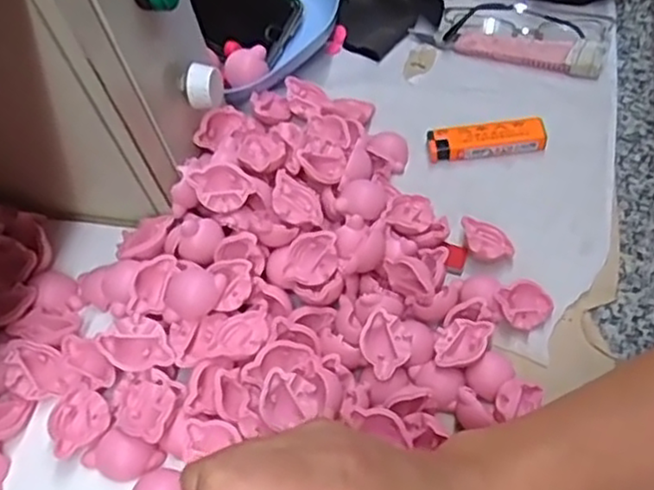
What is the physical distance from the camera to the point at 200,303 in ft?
1.275

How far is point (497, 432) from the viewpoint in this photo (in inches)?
11.65

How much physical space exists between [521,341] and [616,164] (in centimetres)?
15.4

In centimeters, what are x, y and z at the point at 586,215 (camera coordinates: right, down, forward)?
(16.9, -2.0, 43.0)

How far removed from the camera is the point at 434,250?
411 mm

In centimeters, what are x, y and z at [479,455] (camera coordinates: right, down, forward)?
(6.6, 9.1, 28.3)

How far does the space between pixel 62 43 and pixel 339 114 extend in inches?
7.41

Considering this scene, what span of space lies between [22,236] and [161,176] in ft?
0.304

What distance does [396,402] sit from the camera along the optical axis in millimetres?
356

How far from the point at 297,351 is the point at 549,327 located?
14.8 centimetres

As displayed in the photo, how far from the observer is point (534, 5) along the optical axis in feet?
1.783

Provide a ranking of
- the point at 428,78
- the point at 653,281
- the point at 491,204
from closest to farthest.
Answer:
1. the point at 653,281
2. the point at 491,204
3. the point at 428,78

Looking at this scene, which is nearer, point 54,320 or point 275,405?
point 275,405

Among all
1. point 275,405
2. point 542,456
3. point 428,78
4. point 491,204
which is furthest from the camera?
point 428,78

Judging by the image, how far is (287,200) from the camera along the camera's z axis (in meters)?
0.420

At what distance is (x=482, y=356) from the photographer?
374 millimetres

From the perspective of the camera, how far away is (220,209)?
0.425 m

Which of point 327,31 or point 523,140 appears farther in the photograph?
point 327,31

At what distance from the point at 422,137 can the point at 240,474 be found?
325 mm

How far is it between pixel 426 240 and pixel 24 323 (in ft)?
0.754

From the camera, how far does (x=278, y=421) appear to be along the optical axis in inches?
13.77

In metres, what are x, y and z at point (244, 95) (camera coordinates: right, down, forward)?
(-0.055, -0.105, 0.515)

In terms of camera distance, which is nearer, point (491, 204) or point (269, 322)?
point (269, 322)
